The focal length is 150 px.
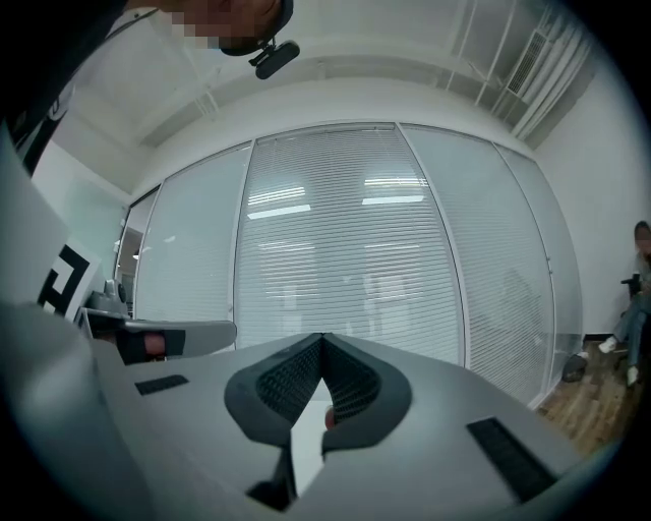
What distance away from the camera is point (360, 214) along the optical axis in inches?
28.01

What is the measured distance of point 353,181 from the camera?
30.17 inches

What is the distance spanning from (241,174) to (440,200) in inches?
47.62

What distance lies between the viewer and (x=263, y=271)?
697 millimetres

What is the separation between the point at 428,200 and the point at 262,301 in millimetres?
956

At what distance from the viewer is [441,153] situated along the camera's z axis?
744 millimetres

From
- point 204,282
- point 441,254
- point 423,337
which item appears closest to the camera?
point 423,337

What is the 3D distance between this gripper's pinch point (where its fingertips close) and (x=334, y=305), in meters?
0.540

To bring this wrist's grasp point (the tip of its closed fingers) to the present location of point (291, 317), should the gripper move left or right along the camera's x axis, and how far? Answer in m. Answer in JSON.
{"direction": "left", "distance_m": 0.142}

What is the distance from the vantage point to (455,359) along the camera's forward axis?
49.0cm

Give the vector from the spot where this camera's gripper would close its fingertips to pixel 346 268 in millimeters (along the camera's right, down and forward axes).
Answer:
(96, -9, 551)

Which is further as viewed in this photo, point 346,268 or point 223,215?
point 223,215

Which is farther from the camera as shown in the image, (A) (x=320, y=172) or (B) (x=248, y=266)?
(A) (x=320, y=172)

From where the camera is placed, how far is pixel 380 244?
26.08 inches

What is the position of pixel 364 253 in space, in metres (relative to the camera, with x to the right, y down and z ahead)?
(0.171, -0.018, 0.662)

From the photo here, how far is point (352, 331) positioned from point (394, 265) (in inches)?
13.06

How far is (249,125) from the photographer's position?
105.4 cm

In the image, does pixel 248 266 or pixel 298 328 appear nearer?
pixel 298 328

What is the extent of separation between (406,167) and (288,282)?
0.901 m

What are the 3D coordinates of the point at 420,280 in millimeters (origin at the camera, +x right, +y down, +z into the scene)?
(412, 97, 601)

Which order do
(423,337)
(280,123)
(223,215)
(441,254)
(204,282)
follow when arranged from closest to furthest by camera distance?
(423,337) → (441,254) → (204,282) → (223,215) → (280,123)

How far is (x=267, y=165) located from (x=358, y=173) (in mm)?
593

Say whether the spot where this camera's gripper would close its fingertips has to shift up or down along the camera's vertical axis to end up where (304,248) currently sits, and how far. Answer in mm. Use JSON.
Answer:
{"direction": "up", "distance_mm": 96}

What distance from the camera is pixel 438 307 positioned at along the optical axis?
562 mm

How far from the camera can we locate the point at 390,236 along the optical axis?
2.182 ft

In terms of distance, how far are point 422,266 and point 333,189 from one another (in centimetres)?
57.8

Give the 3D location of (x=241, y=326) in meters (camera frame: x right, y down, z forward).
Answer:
(-0.396, 0.321, 0.634)
